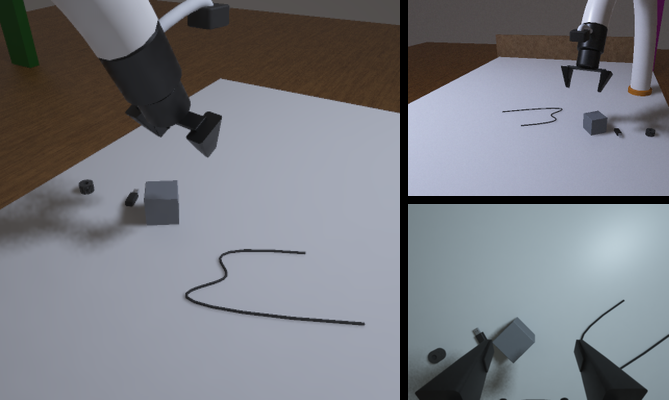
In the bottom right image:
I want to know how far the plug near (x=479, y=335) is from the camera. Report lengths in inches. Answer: Roughly 10.1 inches
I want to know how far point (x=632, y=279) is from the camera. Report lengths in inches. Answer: Roughly 10.8 inches
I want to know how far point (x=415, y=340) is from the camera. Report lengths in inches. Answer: Roughly 10.4 inches
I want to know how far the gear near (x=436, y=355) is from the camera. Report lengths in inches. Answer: Roughly 9.9 inches
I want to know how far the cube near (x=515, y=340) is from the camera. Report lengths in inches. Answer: Roughly 8.7 inches
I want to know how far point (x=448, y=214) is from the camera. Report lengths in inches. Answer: Roughly 10.2 inches
